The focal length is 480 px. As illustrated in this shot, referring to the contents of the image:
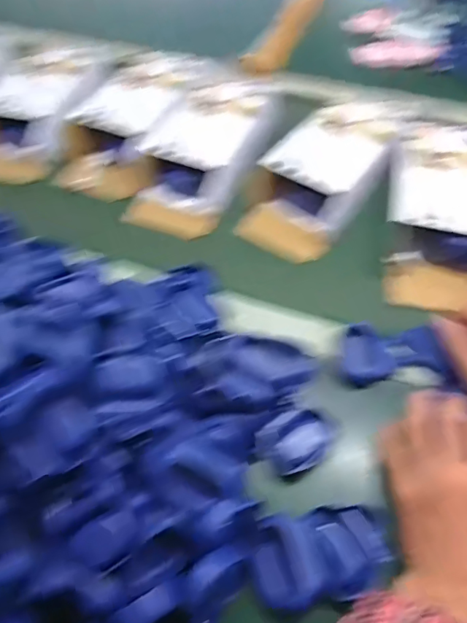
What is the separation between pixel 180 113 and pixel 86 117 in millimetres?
117

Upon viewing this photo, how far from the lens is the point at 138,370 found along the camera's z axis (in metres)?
0.361

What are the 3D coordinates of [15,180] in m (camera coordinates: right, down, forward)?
(-0.281, -0.169, 0.620)

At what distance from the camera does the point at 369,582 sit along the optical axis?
1.111 ft

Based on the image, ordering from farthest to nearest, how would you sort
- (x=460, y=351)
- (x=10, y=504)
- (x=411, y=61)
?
(x=411, y=61) > (x=460, y=351) > (x=10, y=504)

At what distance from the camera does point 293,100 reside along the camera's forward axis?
68.6 centimetres

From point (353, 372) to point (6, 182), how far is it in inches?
19.43

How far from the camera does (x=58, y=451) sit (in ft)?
1.053

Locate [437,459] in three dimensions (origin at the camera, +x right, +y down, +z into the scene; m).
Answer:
(0.151, 0.109, 0.355)

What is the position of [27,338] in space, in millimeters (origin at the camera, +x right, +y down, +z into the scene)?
(-147, 19, 341)

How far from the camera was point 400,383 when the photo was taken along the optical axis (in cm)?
44.1

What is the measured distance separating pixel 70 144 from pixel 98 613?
0.521 meters

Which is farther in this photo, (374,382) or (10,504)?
(374,382)

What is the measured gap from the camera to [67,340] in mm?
349

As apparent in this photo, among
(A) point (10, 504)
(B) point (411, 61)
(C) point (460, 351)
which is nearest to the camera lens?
(A) point (10, 504)

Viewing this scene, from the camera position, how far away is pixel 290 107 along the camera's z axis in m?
0.687

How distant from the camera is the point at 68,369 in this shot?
1.100ft

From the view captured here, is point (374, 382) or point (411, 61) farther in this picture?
point (411, 61)

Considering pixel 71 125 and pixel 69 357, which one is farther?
pixel 71 125

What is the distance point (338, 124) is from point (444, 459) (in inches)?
16.56

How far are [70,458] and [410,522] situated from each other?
0.243m

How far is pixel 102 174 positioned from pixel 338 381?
15.06 inches

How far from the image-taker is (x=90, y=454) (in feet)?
1.090
